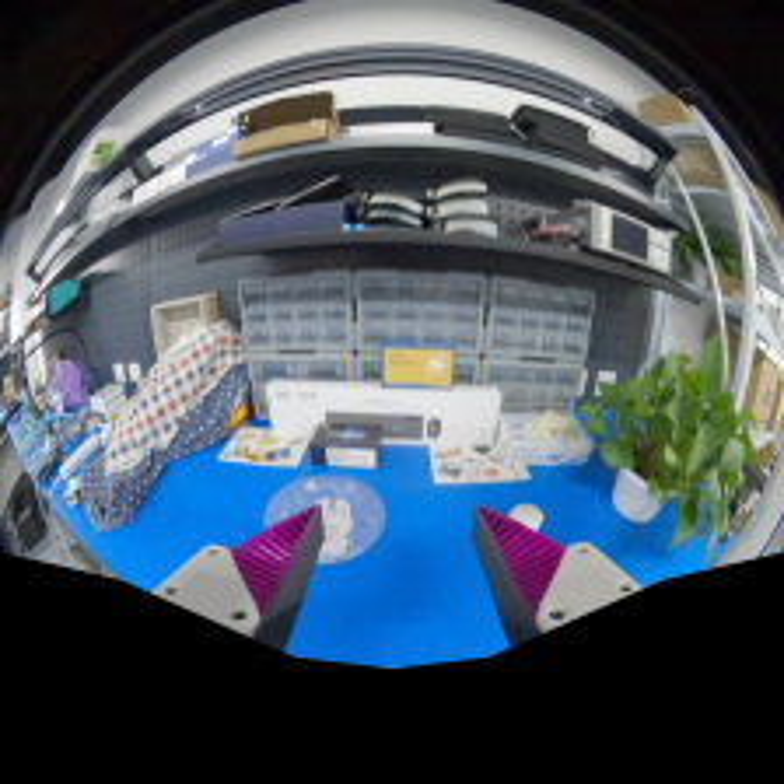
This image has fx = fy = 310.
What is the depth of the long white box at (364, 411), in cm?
71.8
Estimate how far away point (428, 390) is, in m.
0.643
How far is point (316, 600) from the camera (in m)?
0.339
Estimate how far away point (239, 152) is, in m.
0.435
